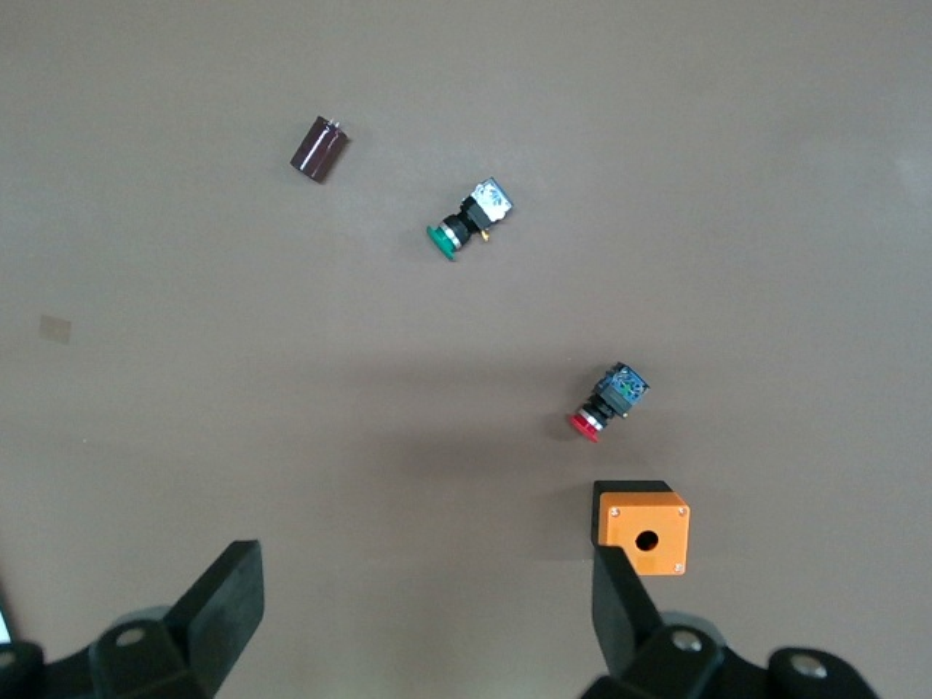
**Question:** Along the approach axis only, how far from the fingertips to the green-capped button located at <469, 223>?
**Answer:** Around 0.373 metres

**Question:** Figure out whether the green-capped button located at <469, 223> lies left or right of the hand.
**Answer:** Right

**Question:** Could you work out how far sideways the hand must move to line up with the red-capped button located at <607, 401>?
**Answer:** Right by 0.148 metres

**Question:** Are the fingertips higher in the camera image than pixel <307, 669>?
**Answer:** Yes

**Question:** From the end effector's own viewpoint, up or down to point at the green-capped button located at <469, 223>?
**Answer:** Up

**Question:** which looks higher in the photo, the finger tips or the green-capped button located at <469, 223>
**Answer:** The green-capped button located at <469, 223>

